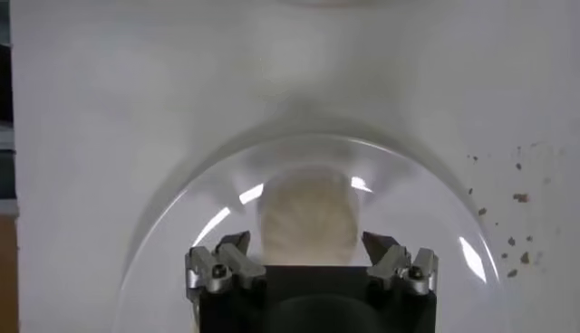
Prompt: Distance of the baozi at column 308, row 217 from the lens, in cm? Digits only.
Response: 24.9

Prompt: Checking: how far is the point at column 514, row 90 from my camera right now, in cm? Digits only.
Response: 27.0

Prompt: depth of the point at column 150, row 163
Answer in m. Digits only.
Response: 0.242

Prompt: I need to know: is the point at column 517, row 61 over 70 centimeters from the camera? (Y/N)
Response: N

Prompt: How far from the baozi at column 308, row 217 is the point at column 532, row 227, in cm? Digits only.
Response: 20.8

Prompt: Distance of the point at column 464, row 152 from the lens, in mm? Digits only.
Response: 265

